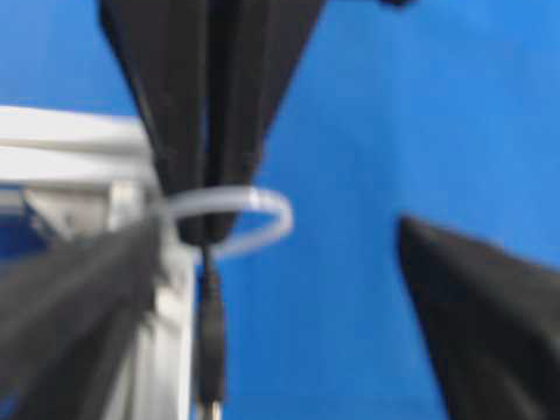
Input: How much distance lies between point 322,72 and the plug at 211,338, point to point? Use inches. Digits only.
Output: 7.1
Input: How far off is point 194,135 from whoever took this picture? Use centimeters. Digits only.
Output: 19.3
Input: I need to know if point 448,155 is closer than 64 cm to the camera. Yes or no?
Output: Yes.
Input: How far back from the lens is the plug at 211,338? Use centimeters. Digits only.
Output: 19.5
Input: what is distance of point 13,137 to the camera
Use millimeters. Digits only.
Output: 255
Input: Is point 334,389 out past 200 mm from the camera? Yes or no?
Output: Yes.
